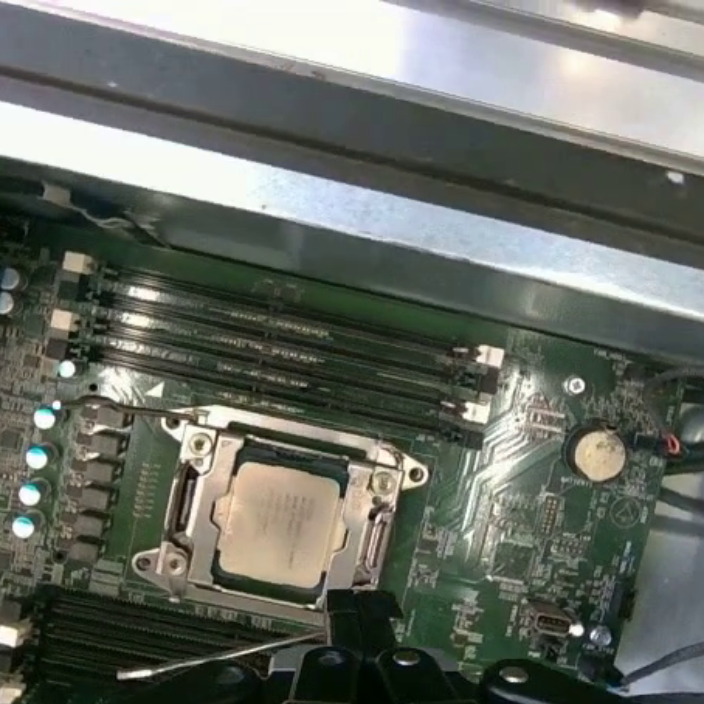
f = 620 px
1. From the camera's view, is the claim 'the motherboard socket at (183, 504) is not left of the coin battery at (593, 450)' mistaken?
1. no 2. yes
2.
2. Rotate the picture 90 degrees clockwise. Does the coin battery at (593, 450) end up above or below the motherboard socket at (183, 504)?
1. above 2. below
2.
